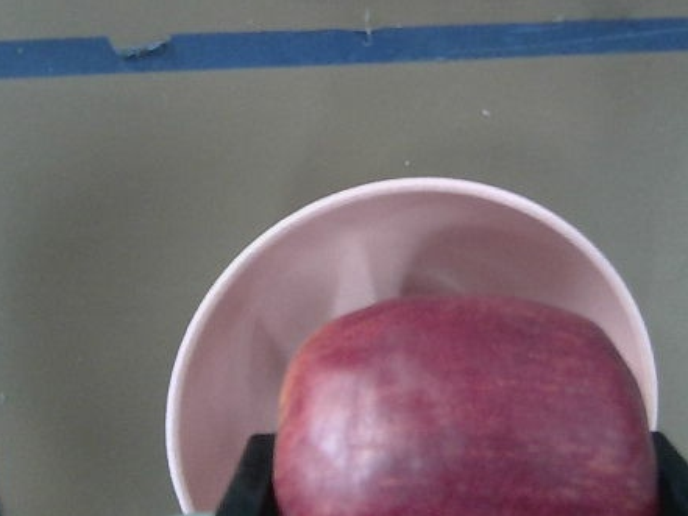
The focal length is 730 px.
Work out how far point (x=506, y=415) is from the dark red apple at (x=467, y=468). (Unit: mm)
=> 10
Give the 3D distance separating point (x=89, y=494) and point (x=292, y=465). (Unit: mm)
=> 135
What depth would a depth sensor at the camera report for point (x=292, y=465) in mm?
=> 121
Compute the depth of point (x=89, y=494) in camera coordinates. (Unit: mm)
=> 230
